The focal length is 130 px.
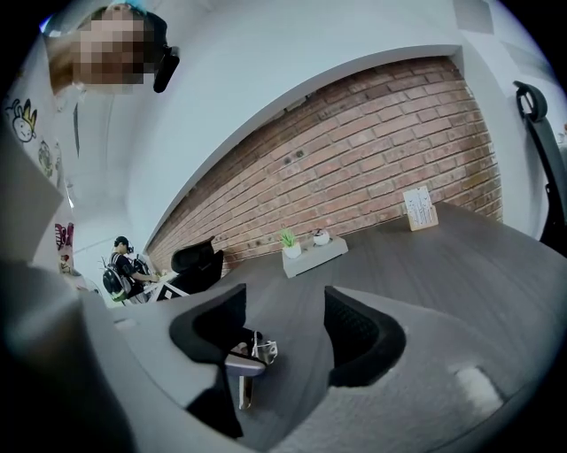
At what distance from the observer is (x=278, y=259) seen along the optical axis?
67.9cm

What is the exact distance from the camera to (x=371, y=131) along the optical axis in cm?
43.9

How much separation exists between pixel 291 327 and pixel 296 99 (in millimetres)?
798

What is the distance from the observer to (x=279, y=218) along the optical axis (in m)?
0.727

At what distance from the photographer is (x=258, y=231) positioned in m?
0.814

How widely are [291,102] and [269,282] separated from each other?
0.763 m

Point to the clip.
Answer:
(263, 350)

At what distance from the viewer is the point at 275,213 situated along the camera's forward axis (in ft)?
2.396

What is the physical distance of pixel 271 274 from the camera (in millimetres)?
543

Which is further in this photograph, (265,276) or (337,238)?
(265,276)

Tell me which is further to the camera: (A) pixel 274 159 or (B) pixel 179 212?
(B) pixel 179 212

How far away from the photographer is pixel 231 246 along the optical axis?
95.8 cm

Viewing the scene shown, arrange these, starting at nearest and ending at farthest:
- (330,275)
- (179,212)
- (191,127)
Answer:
(330,275) < (191,127) < (179,212)

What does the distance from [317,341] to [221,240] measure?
0.963 m

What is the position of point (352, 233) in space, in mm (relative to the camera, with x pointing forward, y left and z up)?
(585, -318, -46)

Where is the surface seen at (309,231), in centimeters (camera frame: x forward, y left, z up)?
(68.1, -13.3, -4.1)

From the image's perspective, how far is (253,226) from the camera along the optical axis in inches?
32.20

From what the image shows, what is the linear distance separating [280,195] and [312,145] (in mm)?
290
